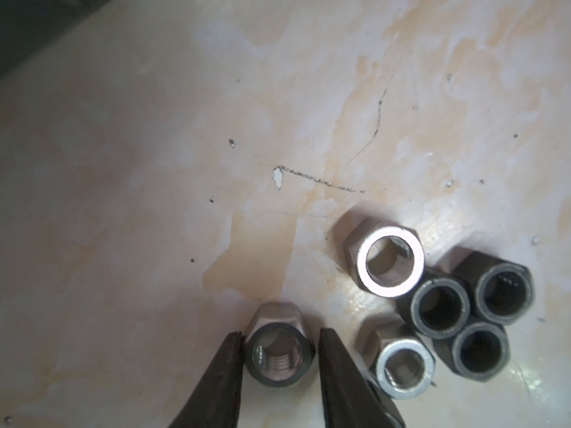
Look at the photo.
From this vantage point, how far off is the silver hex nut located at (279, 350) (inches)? 4 inches.
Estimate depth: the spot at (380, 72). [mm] 91 millimeters.
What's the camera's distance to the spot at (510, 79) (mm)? 93 millimeters.
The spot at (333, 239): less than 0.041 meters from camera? No.
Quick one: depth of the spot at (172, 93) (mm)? 90 millimeters.
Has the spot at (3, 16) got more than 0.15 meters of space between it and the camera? No.
